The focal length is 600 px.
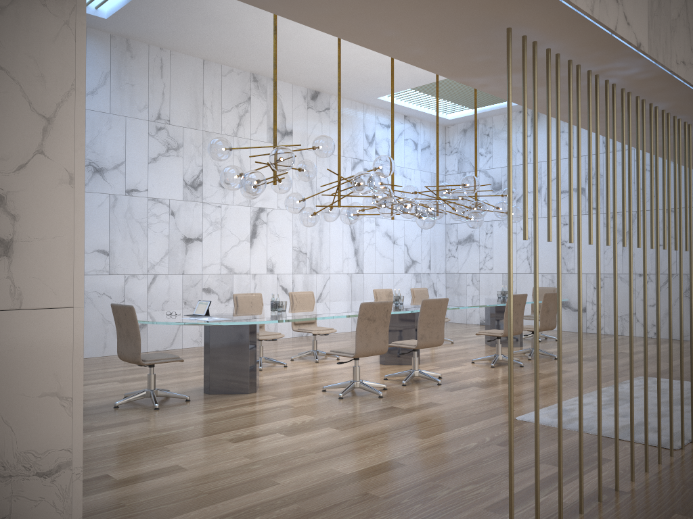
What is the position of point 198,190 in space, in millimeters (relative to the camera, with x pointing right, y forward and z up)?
(-2551, 10352, 1185)

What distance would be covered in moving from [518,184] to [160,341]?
863cm

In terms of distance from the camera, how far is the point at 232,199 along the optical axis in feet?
35.5

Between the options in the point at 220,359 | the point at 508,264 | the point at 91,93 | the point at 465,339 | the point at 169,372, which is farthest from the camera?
the point at 465,339

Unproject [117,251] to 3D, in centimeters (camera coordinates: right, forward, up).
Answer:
(-357, 934, 12)

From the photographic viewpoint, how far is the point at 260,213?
11260 mm

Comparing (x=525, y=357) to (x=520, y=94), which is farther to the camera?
(x=525, y=357)

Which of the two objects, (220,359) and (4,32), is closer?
(4,32)

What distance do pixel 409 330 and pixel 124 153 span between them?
5.24 m

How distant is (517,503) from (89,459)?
2864 mm

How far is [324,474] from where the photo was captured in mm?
3885

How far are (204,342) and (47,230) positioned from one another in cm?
550

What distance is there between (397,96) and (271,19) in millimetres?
4782

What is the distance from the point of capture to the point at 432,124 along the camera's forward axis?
1496cm

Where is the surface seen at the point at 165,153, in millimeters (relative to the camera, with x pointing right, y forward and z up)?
(-2994, 9927, 1752)

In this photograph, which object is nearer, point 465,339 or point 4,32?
point 4,32

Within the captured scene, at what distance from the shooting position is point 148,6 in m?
8.35

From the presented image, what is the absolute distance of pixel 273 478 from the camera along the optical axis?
12.5 ft

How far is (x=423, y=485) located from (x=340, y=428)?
142 cm

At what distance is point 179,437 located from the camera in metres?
4.73

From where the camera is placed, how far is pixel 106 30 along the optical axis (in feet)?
30.2

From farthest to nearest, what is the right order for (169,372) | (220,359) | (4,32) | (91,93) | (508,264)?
1. (91,93)
2. (169,372)
3. (220,359)
4. (508,264)
5. (4,32)

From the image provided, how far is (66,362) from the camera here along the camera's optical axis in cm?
114
